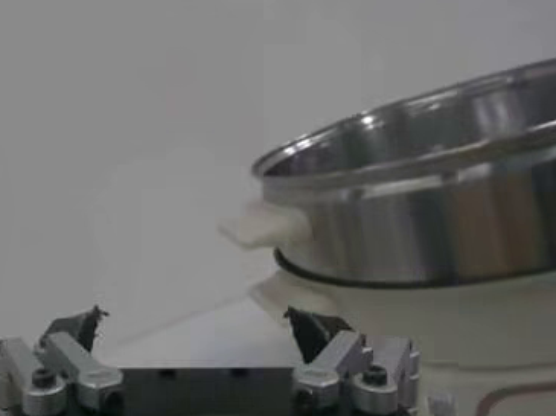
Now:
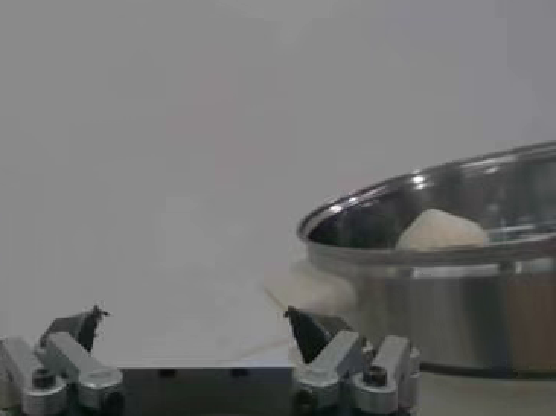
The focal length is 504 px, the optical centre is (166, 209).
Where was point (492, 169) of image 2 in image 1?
[435, 106]
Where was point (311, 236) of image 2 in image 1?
[266, 174]
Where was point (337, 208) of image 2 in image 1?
[291, 150]
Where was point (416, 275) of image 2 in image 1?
[366, 195]
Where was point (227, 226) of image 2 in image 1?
[184, 182]
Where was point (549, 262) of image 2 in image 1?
[486, 169]
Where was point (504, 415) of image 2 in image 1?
[451, 321]
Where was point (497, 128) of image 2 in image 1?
[439, 74]
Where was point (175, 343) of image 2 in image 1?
[139, 302]
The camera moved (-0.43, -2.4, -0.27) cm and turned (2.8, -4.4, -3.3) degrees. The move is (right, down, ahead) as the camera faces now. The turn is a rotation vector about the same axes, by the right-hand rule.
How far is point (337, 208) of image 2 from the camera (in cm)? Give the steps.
Match in image 1: (291, 150)
Lens distortion: small
With the camera's turn undone = (291, 150) rotated by (-2.8, 4.4, 3.3) degrees = (335, 182)
Disparity in y = 182 - 208 = -26 px
Pixels from centre = 182 - 209 = -27 px
Depth = (focal length * move down - pixels from centre * move ahead) / disparity = (504 * (-2.4) - (-27) * (-0.27)) / (-26) = (-1209.6 - 7.29) / (-26) = -1216.89 / (-26) = 46.8 cm
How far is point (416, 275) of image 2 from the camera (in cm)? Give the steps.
Match in image 1: (366, 195)
Lens distortion: small
With the camera's turn undone = (366, 195) rotated by (-2.8, 4.4, 3.3) degrees = (412, 233)
Disparity in y = 233 - 275 = -42 px
Pixels from centre = 233 - 209 = 24 px
Depth = (focal length * move down - pixels from centre * move ahead) / disparity = (504 * (-2.4) - 24 * (-0.27)) / (-42) = (-1209.6 - (-6.48)) / (-42) = -1203.12 / (-42) = 28.6 cm
